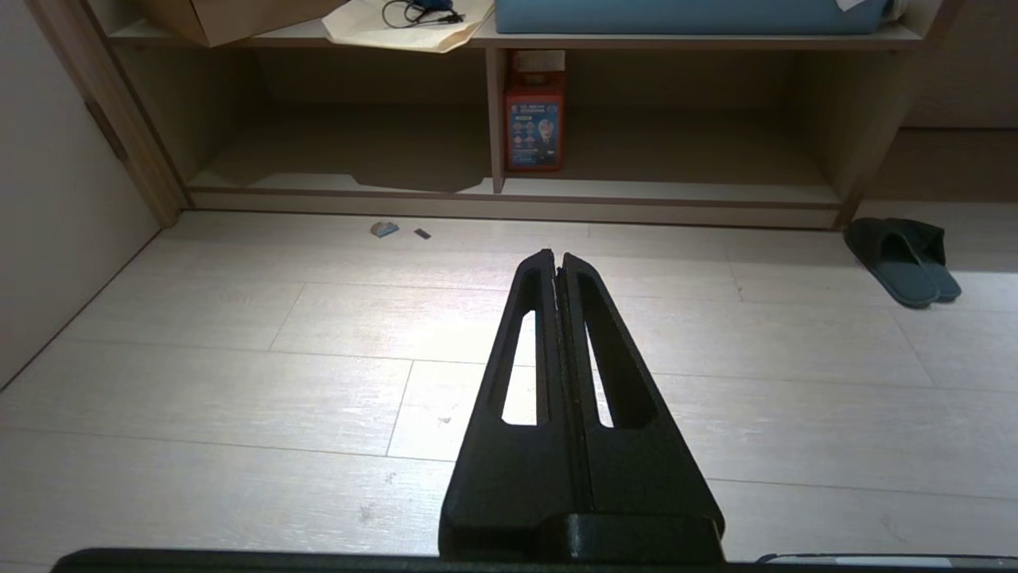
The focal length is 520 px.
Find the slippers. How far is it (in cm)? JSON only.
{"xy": [903, 251], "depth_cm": 110.1}
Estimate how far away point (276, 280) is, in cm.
114.2
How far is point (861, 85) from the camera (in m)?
1.11
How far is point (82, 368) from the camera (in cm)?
98.1
